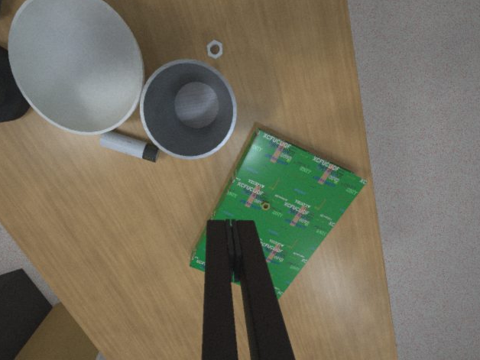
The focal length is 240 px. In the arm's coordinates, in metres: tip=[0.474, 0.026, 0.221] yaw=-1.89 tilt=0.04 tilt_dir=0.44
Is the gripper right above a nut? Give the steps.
Nut: pixel (267, 207)
Spot straight below the gripper: (223, 144)
Gap right in the picture ≈ 0.057 m
Gap up in the picture ≈ -0.073 m
Picture right, in the arm's axes = (cos(yaw), sin(yaw)) = (cos(-1.89), sin(-1.89)) = (-0.314, -0.949)
Picture up, in the arm's axes = (-sin(yaw), cos(yaw)) = (0.949, -0.314)
Move = gap right × picture right + gap up × picture up = 0.057 × (-0.314, -0.949) + (-0.073) × (0.949, -0.314) = (-0.087, -0.031) m
New position = tip + move = (0.474, 0.026) + (-0.087, -0.031) = (0.387, -0.005) m
Distance to move = √((-0.087)² + (-0.031)²) = 0.092 m
Lined up (within 0.02 m)? 0.092 ≥ 0.02, so no
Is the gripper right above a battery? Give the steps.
Battery: pixel (130, 146)
Spot straight below the gripper: (223, 144)
Gap right in the picture ≈ -0.114 m
Gap up in the picture ≈ 0.000 m
Picture right, in the arm's axes = (cos(yaw), sin(yaw)) = (cos(-1.89), sin(-1.89)) = (-0.314, -0.949)
Picture up, in the arm's axes = (-sin(yaw), cos(yaw)) = (0.949, -0.314)
Move = gap right × picture right + gap up × picture up = -0.114 × (-0.314, -0.949) + 0.000 × (0.949, -0.314) = (0.036, 0.108) m
New position = tip + move = (0.474, 0.026) + (0.036, 0.108) = (0.510, 0.134) m
Distance to move = √(0.036² + 0.108²) = 0.114 m
Lined up (within 0.02 m)? 0.114 ≥ 0.02, so no
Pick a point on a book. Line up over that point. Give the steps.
Book: pixel (291, 199)
Spot straight below the gripper: (223, 144)
Gap right in the picture ≈ 0.087 m
Gap up in the picture ≈ -0.062 m
Picture right, in the arm's axes = (cos(yaw), sin(yaw)) = (cos(-1.89), sin(-1.89)) = (-0.314, -0.949)
Picture up, in the arm's axes = (-sin(yaw), cos(yaw)) = (0.949, -0.314)
Move = gap right × picture right + gap up × picture up = 0.087 × (-0.314, -0.949) + (-0.062) × (0.949, -0.314) = (-0.086, -0.063) m
New position = tip + move = (0.474, 0.026) + (-0.086, -0.063) = (0.388, -0.037) m
Distance to move = √((-0.086)² + (-0.063)²) = 0.107 m
Already lined up (within 0.02 m)? 0.107 ≥ 0.02, so no
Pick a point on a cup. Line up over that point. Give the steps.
Cup: pixel (188, 108)
Spot straight below the gripper: (223, 144)
Gap right in the picture ≈ -0.044 m
Gap up in the picture ≈ 0.043 m
Picture right, in the arm's axes = (cos(yaw), sin(yaw)) = (cos(-1.89), sin(-1.89)) = (-0.314, -0.949)
Picture up, in the arm's axes = (-sin(yaw), cos(yaw)) = (0.949, -0.314)
Move = gap right × picture right + gap up × picture up = -0.044 × (-0.314, -0.949) + 0.043 × (0.949, -0.314) = (0.055, 0.028) m
New position = tip + move = (0.474, 0.026) + (0.055, 0.028) = (0.529, 0.054) m
Distance to move = √(0.055² + 0.028²) = 0.062 m
Already lined up (within 0.02 m)? 0.062 ≥ 0.02, so no
